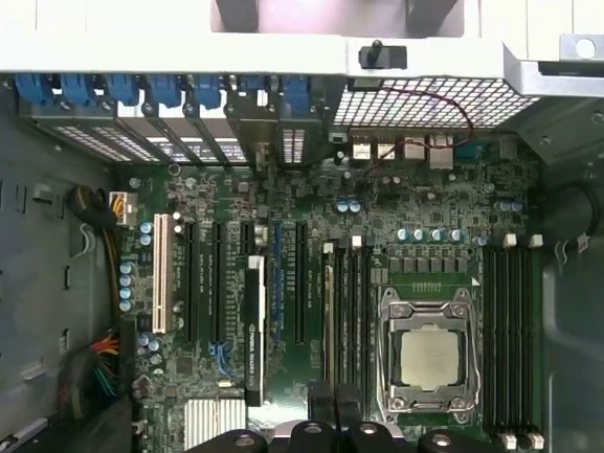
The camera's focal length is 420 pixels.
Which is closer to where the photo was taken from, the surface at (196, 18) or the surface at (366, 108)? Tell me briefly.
The surface at (366, 108) is closest.
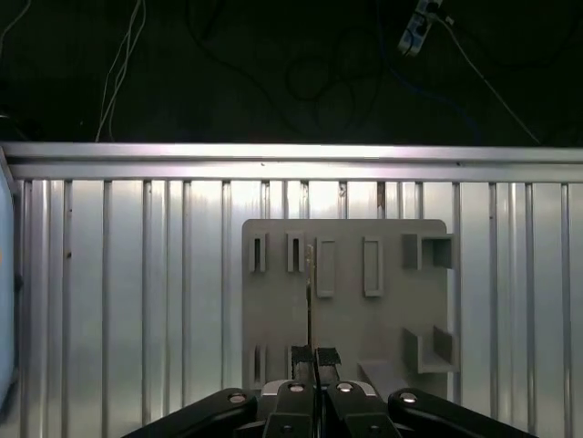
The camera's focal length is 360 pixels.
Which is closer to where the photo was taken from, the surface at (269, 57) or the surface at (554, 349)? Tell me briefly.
The surface at (554, 349) is closest.
